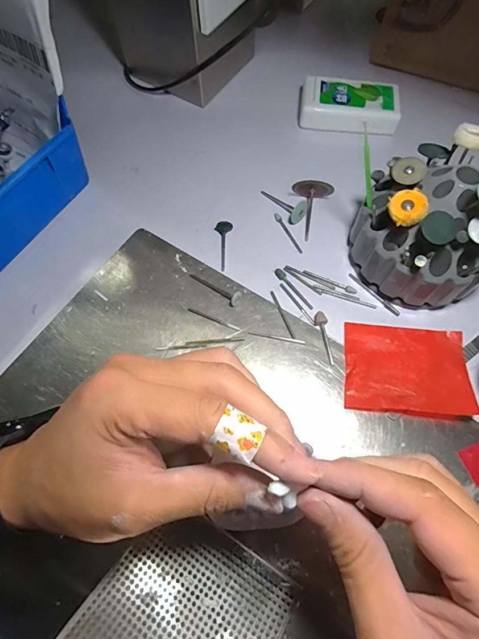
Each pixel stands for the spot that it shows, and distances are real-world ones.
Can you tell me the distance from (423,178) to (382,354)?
0.12 meters

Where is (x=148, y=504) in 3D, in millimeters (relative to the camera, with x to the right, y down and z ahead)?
(-37, 75, 153)

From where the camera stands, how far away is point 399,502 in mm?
139

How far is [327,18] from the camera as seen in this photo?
449 millimetres

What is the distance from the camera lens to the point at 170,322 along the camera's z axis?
0.939ft

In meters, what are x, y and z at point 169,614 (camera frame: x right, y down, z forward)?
(-0.038, 0.159, 0.202)

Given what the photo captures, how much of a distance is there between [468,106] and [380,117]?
0.406 ft

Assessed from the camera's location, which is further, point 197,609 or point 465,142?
point 465,142

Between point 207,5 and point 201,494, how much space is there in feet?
1.18

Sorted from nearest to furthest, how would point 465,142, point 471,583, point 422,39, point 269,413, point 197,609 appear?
point 471,583 → point 269,413 → point 197,609 → point 465,142 → point 422,39

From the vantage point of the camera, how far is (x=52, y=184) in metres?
0.30

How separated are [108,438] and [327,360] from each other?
174mm

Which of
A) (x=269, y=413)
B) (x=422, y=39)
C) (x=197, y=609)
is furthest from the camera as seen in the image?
(x=422, y=39)

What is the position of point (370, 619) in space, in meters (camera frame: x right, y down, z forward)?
(0.048, 0.109, 0.136)

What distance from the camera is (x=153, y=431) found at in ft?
0.48

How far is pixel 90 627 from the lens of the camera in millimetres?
188

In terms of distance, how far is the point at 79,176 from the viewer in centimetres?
32.8

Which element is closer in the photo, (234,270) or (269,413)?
(269,413)

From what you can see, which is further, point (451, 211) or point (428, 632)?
point (451, 211)

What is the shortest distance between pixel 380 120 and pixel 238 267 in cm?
19.8

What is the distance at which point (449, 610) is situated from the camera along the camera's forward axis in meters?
0.13

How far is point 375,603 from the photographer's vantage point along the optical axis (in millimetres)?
138
